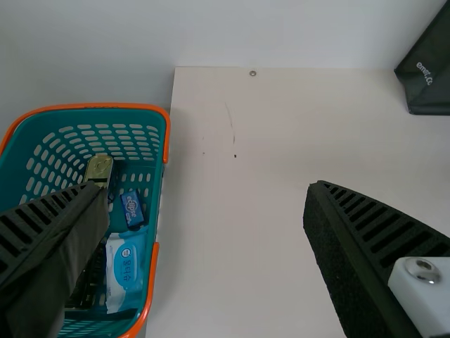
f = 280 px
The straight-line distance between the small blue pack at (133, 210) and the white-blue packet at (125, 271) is 12.8cm.
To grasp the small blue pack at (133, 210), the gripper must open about 3.6cm.
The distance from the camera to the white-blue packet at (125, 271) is 48.5cm.
